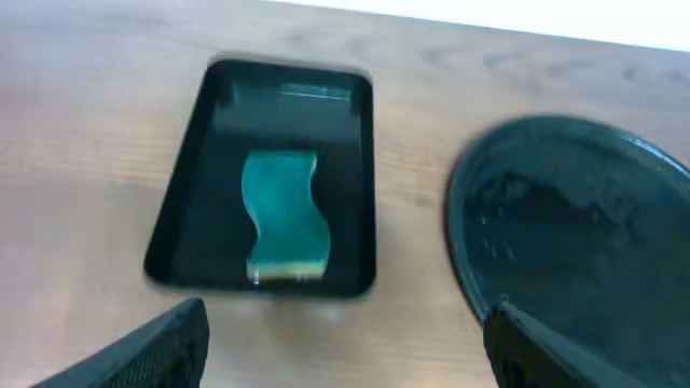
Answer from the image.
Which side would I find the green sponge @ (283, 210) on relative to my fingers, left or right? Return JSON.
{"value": "left"}
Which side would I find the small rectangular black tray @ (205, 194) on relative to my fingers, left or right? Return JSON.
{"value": "left"}
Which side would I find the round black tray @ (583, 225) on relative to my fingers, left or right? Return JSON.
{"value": "right"}
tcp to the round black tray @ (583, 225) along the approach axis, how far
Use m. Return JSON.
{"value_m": 0.27}
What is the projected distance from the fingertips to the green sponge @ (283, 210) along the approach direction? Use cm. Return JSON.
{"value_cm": 21}
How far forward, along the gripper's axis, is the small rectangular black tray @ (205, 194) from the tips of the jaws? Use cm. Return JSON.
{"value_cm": 24}
